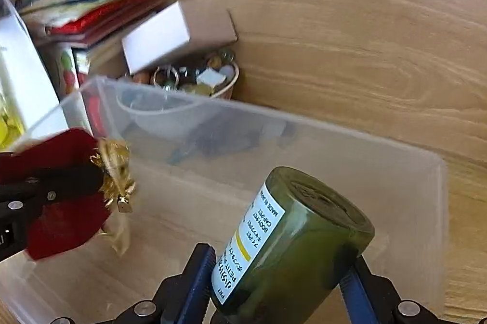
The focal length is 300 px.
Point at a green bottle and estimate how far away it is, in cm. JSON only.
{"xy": [301, 235], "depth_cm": 8.5}
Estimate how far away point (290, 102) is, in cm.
28.3
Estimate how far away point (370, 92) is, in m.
0.25
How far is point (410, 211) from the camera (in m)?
0.17
